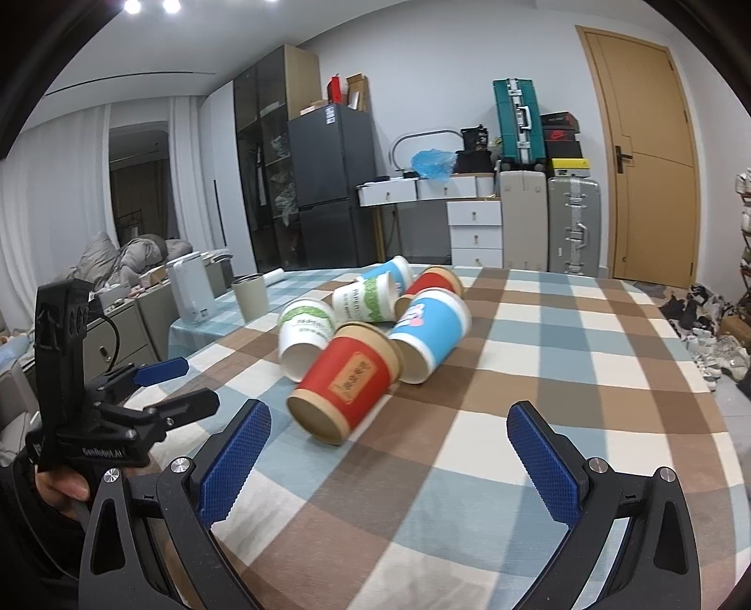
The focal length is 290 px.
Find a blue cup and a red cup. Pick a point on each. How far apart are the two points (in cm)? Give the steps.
Blue cup: at (436, 320), depth ~ 27.8 cm
Red cup: at (350, 376), depth ~ 21.0 cm
Difference across the image ~ 8.6 cm
Depth difference = 27.8 - 21.0 = 6.8 cm
Straight-line distance = sqrt(difference across the image**2 + depth difference**2) = sqrt(8.6**2 + 6.8**2) = 11.0 cm
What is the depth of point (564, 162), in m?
1.377
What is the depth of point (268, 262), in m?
2.865
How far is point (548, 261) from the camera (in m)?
1.609
